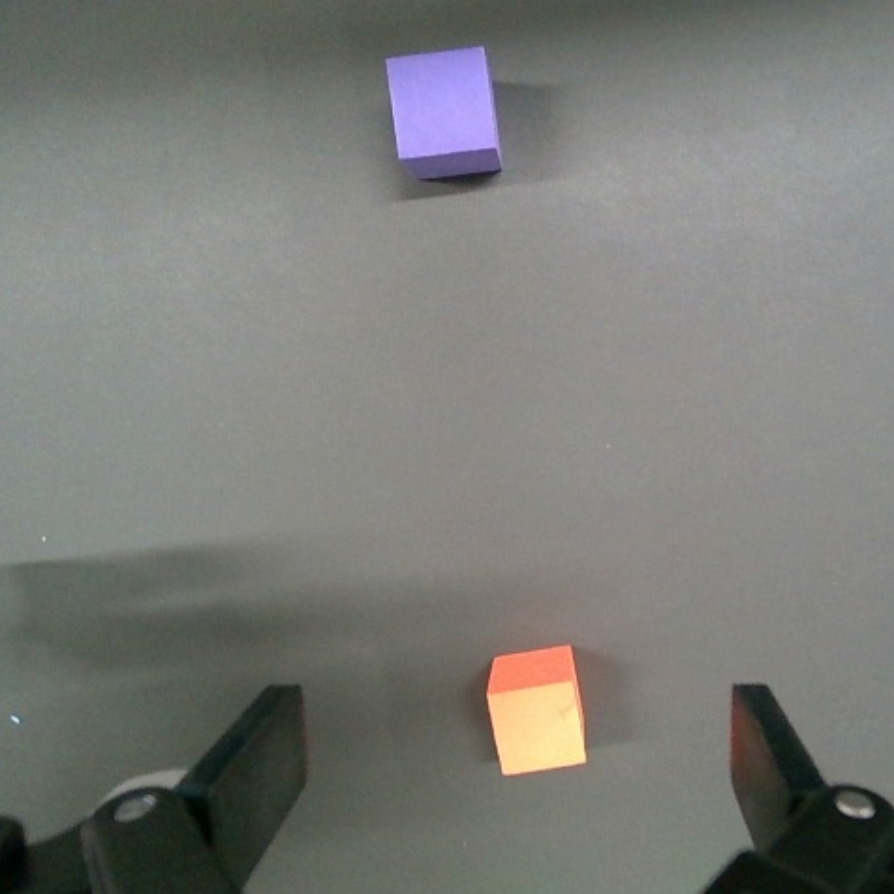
I'm curious how wide the orange block at (538, 709) is. Roughly is fine. Tell me briefly.

Looks like 65 mm.

Guess how far the purple block at (446, 113) is from the lens. Roughly is fine. Tell me briefly.

448 mm or so.

